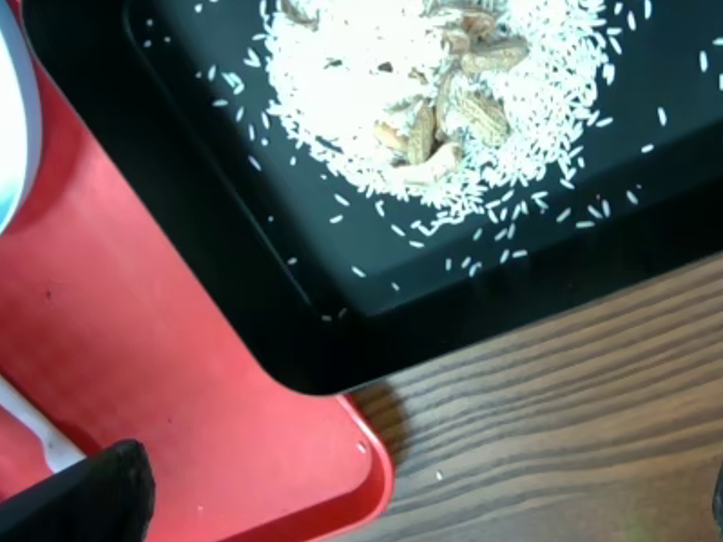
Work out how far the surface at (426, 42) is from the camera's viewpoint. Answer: Approximately 206 mm.
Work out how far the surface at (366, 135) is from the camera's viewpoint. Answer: Approximately 231 mm.
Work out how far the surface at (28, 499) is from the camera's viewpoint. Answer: Approximately 77 mm.
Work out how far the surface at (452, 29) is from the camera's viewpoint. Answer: Approximately 201 mm.
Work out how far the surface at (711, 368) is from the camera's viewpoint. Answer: Approximately 239 mm.
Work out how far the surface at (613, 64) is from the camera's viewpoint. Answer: Approximately 196 mm.
